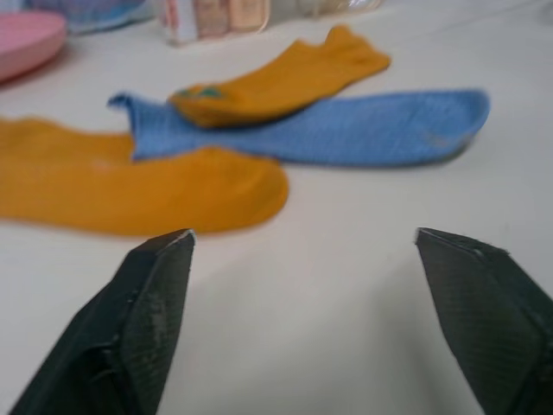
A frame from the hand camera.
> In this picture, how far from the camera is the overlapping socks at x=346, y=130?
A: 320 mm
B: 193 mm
B
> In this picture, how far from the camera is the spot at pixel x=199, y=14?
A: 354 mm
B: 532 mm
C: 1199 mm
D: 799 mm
A
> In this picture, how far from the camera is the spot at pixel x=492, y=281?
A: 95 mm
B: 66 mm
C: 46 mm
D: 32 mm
B
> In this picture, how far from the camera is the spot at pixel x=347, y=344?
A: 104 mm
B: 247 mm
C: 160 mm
A
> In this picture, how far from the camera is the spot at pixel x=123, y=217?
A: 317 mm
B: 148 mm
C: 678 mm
B
